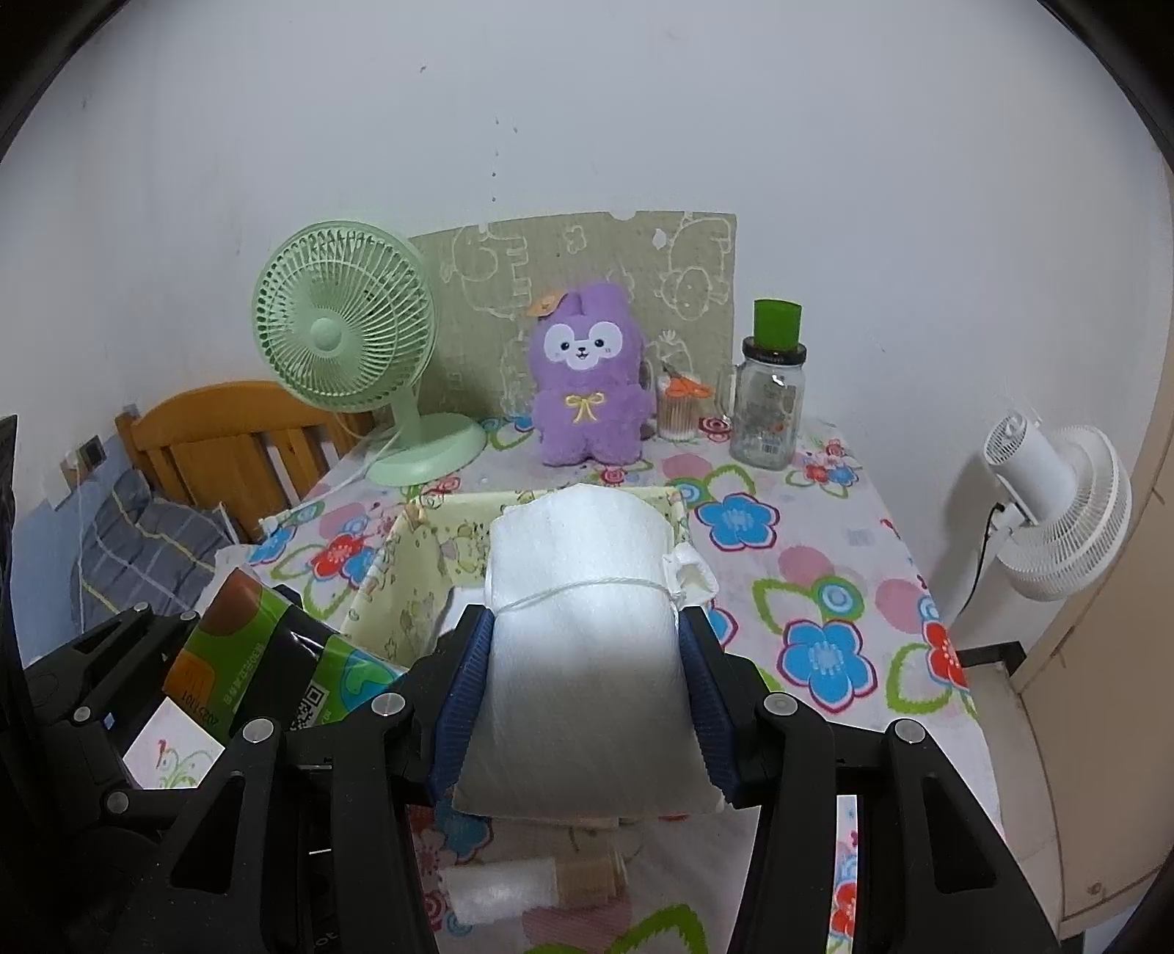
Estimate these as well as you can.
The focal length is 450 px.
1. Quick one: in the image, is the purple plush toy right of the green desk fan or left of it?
right
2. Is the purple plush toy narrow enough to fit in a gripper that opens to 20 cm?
yes
